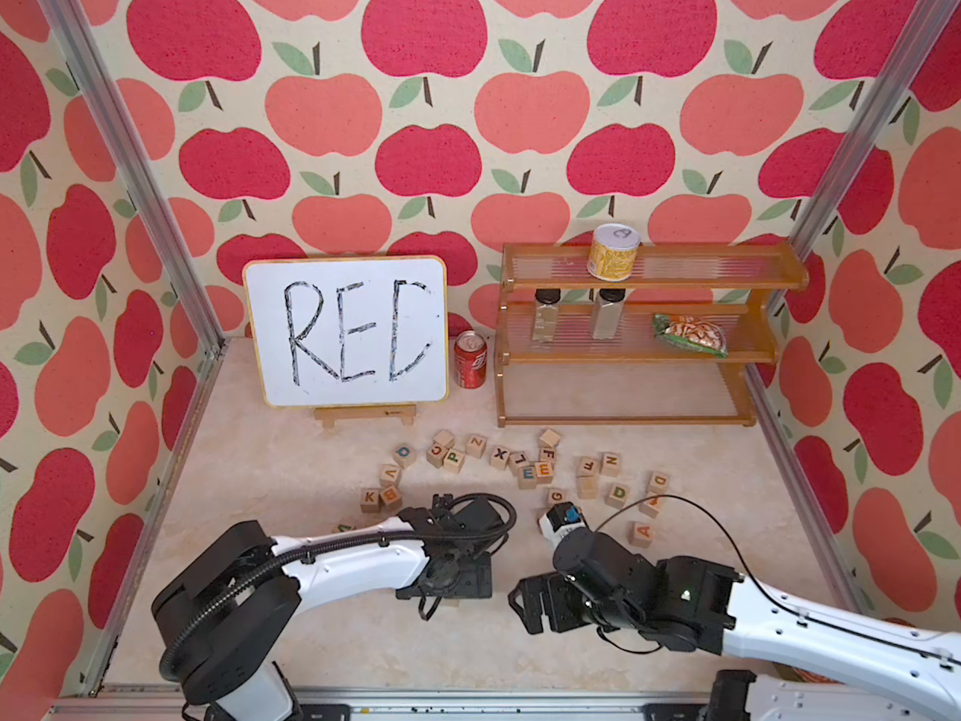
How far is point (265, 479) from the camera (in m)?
1.011
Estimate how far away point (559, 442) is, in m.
1.046
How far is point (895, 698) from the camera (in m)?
0.459
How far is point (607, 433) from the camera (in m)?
1.072
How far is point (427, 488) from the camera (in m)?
0.995
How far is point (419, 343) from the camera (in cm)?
100.5
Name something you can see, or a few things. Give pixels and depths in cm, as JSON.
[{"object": "wooden two-tier shelf", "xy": [677, 342], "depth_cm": 96.5}, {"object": "yellow tin can", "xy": [610, 260], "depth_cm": 88.3}, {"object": "whiteboard with RED writing", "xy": [335, 331], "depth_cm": 99.2}, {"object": "green snack packet", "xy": [703, 335], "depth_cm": 95.2}, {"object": "red soda can", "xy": [470, 350], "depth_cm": 106.6}]
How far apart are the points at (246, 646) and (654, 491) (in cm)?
73.9
